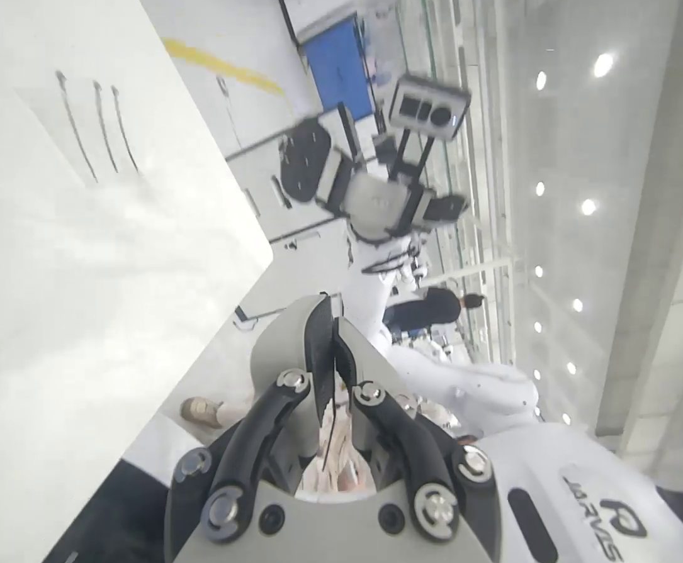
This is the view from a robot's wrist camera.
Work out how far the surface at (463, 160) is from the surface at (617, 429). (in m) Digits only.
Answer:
4.32
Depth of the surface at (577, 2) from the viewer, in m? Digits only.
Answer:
3.01
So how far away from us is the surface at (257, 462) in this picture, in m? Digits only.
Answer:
0.07
